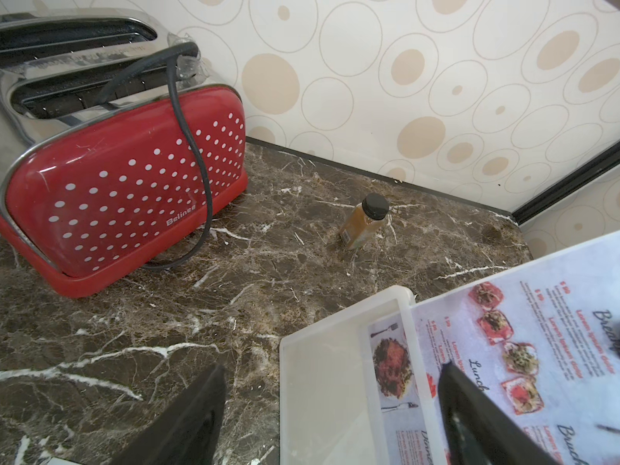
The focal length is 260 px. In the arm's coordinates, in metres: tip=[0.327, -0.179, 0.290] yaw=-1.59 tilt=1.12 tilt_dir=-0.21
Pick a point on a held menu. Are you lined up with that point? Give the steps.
Held menu: pixel (565, 341)
Spot straight below the gripper: (242, 412)
Error right in the picture ≈ 0.121 m
Error up in the picture ≈ 0.019 m
Picture right, in the arm's axes = (cos(yaw), sin(yaw)) = (cos(-1.59), sin(-1.59)) = (-0.019, -1.000)
Picture up, in the arm's axes = (-sin(yaw), cos(yaw)) = (1.000, -0.019)
Move = error right × picture right + error up × picture up = 0.121 × (-0.019, -1.000) + 0.019 × (1.000, -0.019) = (0.017, -0.121) m
Goal = tip + move = (0.327, -0.179) + (0.017, -0.121) = (0.344, -0.300) m
Distance to move = √(0.017² + (-0.121)²) = 0.122 m
Lined up (within 0.02 m)? 0.122 ≥ 0.02, so no
